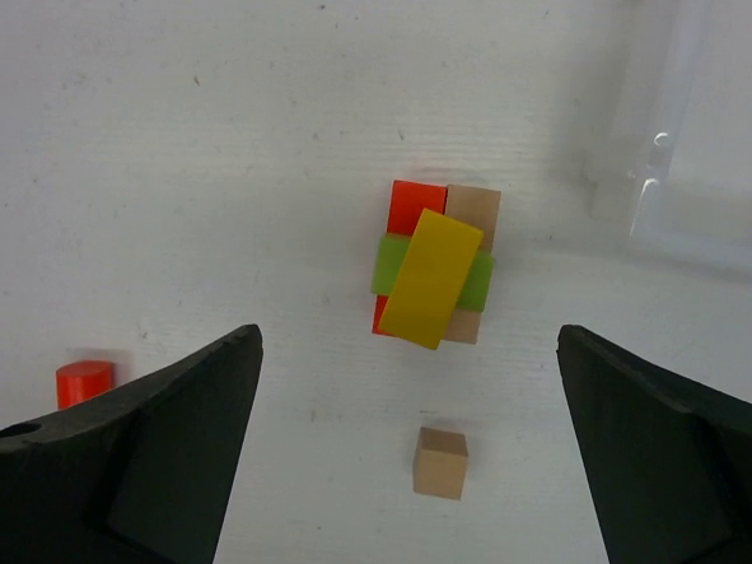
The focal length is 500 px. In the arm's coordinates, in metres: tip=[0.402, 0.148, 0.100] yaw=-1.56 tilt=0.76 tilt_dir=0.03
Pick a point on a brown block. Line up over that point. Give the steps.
Brown block: at (439, 462)
Where the gripper would land: (416, 299)
Error right in the image ~ 0.010 m
Error up in the image ~ -0.092 m
Image right, in the arm's axes = (cos(yaw), sin(yaw)) = (cos(-1.56), sin(-1.56)) = (0.011, -1.000)
Image up, in the arm's axes = (-sin(yaw), cos(yaw)) = (1.000, 0.011)
Move = error right * image right + error up * image up = 0.010 * (0.011, -1.000) + (-0.092) * (1.000, 0.011) = (-0.092, -0.011) m
New position = tip + move = (0.402, 0.148) + (-0.092, -0.011) = (0.310, 0.137) m
Distance to move = sqrt((-0.092)**2 + (-0.011)**2) = 0.093 m
Lined up already (within 0.02 m)? 0.093 >= 0.02, so no
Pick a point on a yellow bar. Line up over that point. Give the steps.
Yellow bar: at (439, 257)
Where the gripper would land: (416, 299)
Error right in the image ~ 0.008 m
Error up in the image ~ 0.016 m
Image right, in the arm's axes = (cos(yaw), sin(yaw)) = (cos(-1.56), sin(-1.56)) = (0.011, -1.000)
Image up, in the arm's axes = (-sin(yaw), cos(yaw)) = (1.000, 0.011)
Move = error right * image right + error up * image up = 0.008 * (0.011, -1.000) + 0.016 * (1.000, 0.011) = (0.016, -0.008) m
New position = tip + move = (0.402, 0.148) + (0.016, -0.008) = (0.418, 0.140) m
Distance to move = sqrt(0.016**2 + (-0.008)**2) = 0.018 m
Lined up already (within 0.02 m)? 0.018 < 0.02, so yes
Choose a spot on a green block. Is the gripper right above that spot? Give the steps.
Green block: at (395, 245)
Where the gripper would land: (416, 299)
Error right in the image ~ -0.010 m
Error up in the image ~ 0.020 m
Image right, in the arm's axes = (cos(yaw), sin(yaw)) = (cos(-1.56), sin(-1.56)) = (0.011, -1.000)
Image up, in the arm's axes = (-sin(yaw), cos(yaw)) = (1.000, 0.011)
Move = error right * image right + error up * image up = -0.010 * (0.011, -1.000) + 0.020 * (1.000, 0.011) = (0.020, 0.010) m
New position = tip + move = (0.402, 0.148) + (0.020, 0.010) = (0.422, 0.158) m
Distance to move = sqrt(0.020**2 + 0.010**2) = 0.022 m
Lined up (within 0.02 m)? 0.022 >= 0.02, so no
